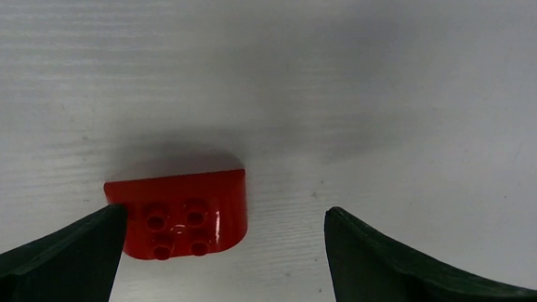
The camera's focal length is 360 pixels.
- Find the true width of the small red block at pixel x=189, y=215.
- It measures about 3.5 cm.
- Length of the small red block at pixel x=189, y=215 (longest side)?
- 5.1 cm end to end.
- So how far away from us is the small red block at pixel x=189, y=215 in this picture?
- 15.1 cm, roughly.
